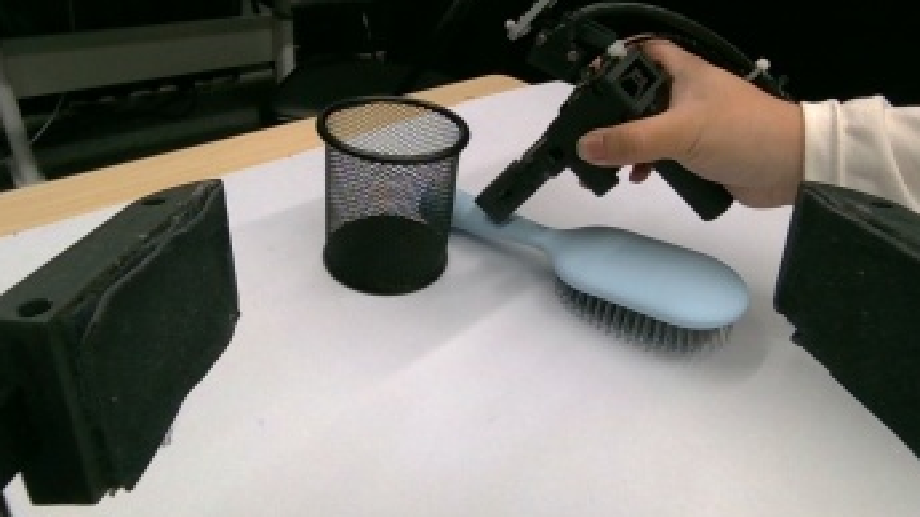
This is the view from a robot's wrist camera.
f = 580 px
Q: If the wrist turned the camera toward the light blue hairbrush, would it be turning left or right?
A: right
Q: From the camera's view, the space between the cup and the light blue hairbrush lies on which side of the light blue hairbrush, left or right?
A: left
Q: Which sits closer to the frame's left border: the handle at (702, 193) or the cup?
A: the cup
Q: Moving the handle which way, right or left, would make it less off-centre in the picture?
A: left
